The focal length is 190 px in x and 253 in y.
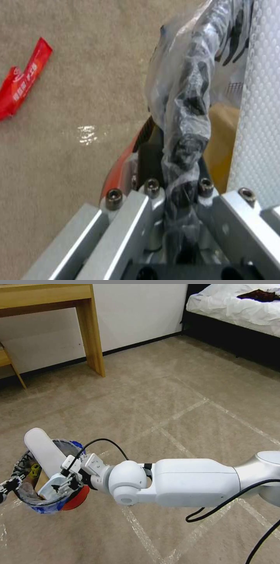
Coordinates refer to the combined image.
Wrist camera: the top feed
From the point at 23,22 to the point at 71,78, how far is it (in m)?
0.184

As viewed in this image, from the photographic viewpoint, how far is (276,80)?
4.80 inches

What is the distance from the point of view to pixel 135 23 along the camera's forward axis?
75.9cm

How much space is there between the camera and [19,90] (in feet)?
1.535

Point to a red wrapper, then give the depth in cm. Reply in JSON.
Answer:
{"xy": [16, 83], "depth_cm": 46.3}

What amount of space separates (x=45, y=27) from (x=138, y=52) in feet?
1.013

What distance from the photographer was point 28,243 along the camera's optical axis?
40.6 centimetres

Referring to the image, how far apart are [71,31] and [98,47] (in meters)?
0.091

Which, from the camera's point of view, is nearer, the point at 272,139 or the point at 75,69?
the point at 272,139

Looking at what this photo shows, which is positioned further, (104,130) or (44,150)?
(104,130)

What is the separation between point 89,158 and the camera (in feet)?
1.682

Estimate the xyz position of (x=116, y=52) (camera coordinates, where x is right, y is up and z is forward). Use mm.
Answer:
(-81, 229, 669)

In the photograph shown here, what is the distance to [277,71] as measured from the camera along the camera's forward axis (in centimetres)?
12.1

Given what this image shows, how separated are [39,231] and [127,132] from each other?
11.61 inches

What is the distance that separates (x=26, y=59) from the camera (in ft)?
1.756

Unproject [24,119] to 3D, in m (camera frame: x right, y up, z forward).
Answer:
(-0.284, 0.039, 0.482)

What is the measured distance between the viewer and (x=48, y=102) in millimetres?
518

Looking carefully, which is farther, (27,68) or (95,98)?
(95,98)
